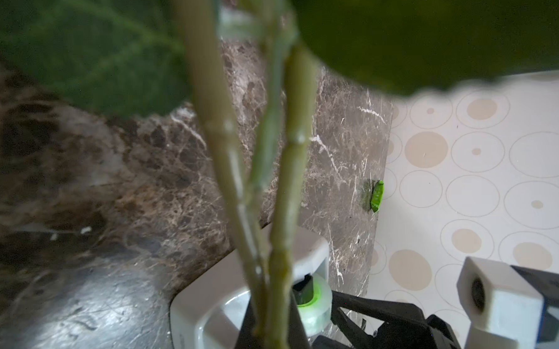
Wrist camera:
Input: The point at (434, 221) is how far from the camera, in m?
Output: It's about 0.614 metres away.
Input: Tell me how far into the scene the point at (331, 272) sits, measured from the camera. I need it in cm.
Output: I'd estimate 34.3 centimetres.
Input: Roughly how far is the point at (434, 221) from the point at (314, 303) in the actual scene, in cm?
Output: approx 62.9 centimetres
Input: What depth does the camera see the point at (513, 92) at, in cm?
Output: The point at (513, 92) sits about 56.9 centimetres away.
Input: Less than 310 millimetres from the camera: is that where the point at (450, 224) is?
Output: no
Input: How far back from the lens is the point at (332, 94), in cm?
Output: Somewhere near 27.2 centimetres.
